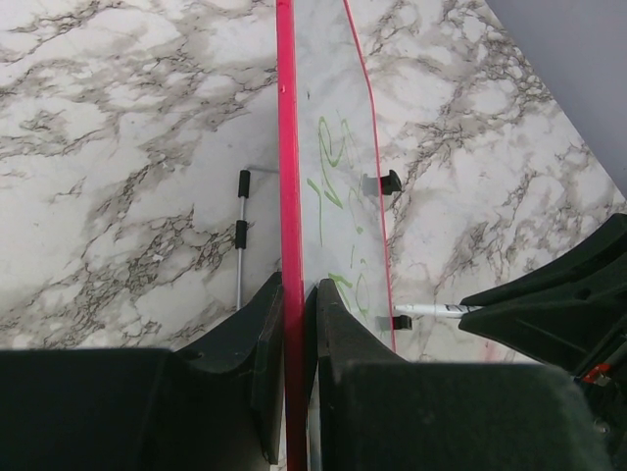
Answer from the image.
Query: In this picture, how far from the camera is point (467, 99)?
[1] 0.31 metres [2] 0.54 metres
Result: [2]
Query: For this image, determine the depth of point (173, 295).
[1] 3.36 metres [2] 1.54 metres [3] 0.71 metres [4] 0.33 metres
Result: [4]
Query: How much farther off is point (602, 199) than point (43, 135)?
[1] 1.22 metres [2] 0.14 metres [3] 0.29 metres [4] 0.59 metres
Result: [3]
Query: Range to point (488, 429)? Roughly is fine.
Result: 0.03 metres.
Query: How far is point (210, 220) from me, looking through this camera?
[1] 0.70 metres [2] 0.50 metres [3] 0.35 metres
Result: [3]
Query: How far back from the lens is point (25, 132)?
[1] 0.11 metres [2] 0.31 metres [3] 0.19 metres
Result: [2]
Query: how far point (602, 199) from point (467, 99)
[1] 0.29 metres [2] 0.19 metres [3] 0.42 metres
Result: [1]
